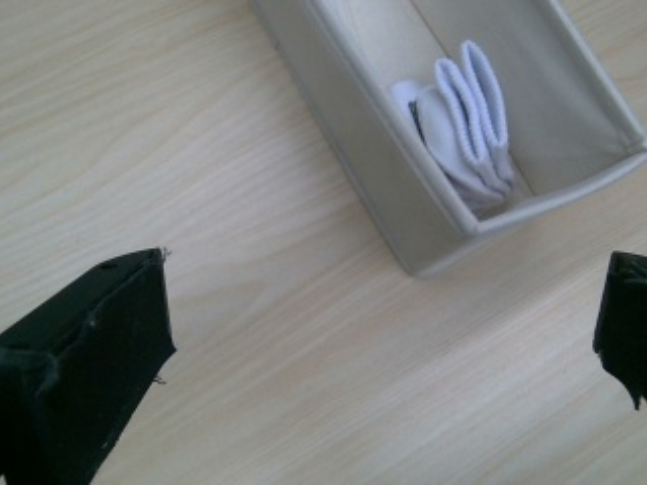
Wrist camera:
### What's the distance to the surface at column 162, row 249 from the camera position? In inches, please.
It's about 10.8 in away.

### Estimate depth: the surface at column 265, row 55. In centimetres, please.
Depth: 30.6 cm.

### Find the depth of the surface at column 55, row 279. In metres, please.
Roughly 0.269 m.

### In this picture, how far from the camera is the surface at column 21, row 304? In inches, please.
10.4 in.

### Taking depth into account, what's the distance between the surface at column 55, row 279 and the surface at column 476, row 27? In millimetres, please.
About 299 mm, straight-line.

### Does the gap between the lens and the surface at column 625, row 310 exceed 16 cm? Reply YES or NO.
NO

